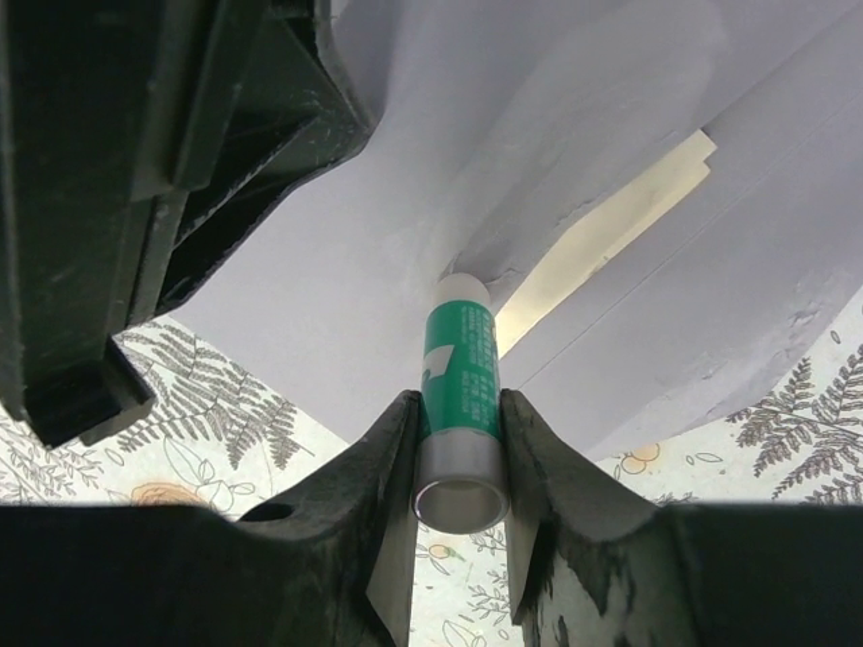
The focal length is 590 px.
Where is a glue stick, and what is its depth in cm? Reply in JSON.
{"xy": [460, 475], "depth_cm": 11.1}
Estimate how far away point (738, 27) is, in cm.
13.9
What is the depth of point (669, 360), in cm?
18.4
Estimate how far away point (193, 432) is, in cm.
22.0
